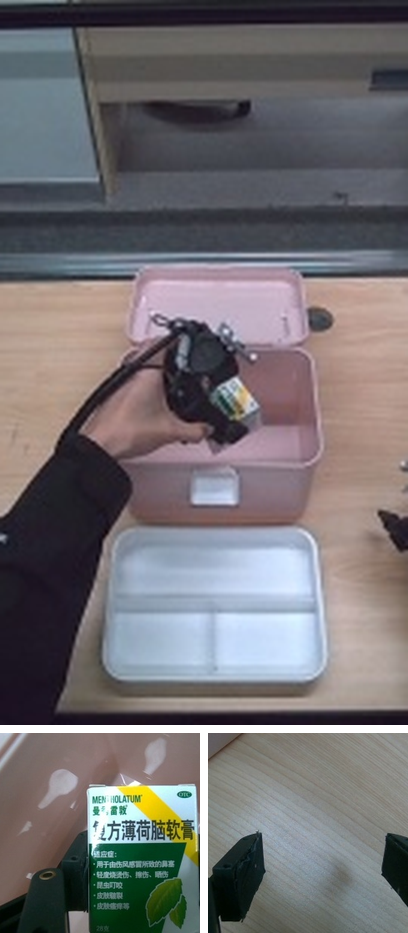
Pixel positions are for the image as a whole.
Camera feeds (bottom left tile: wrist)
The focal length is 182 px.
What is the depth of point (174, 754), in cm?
16.4
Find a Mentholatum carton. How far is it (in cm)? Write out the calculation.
Location: (143, 858)
Edge pixels: (88, 859), (198, 858)
Size in the image = √((198 − 88)² + (859 − 858)²) = 110 px
Physical size ≈ 4.9 cm
Depth = focal length × physical size / size in the image = 182 × 4.9 / 110 = 8.1 cm
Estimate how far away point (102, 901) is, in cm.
8.0
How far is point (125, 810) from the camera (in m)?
0.083
